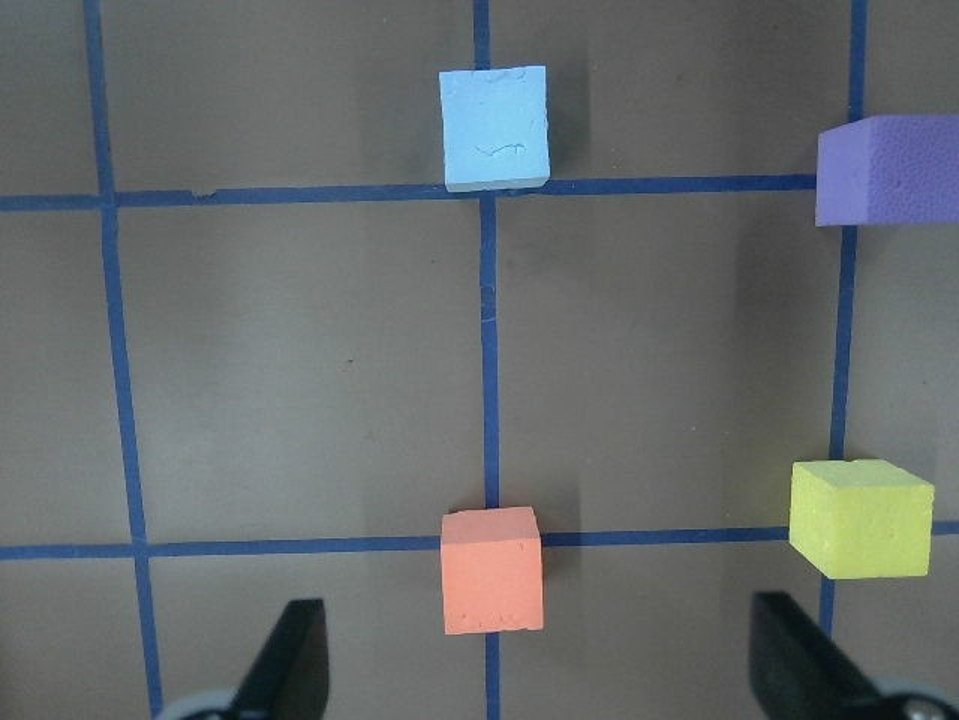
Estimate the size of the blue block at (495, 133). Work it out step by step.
Real size ≈ 6.2 cm
Endpoints: (492, 71), (498, 188)
Size in pixels = √((498 - 492)² + (188 - 71)²) = 117 px
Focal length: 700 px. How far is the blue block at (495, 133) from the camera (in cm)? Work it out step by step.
Depth = focal length × real size / size in pixels = 700 × 6.2 / 117 = 37.1 cm
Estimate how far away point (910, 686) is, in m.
0.501
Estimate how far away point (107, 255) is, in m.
0.451
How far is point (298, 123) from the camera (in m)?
0.440
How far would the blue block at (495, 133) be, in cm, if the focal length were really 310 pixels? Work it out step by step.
Depth = focal length × real size / size in pixels = 310 × 6.2 / 117 = 16.4 cm
